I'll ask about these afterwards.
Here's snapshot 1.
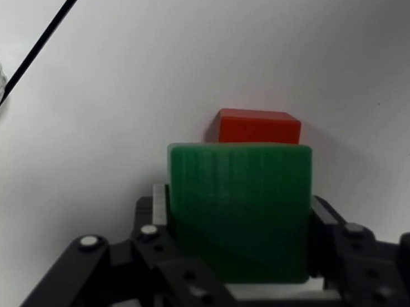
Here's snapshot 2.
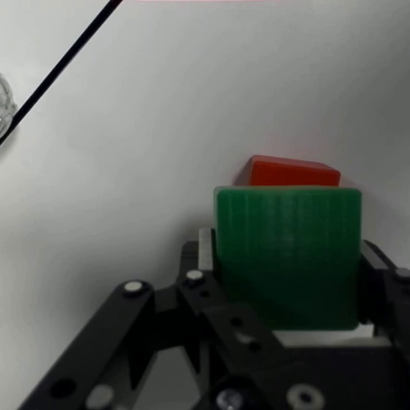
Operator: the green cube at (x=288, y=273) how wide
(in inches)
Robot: 2.0 inches
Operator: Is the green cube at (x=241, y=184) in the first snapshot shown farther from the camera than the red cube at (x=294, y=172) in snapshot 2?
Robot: no
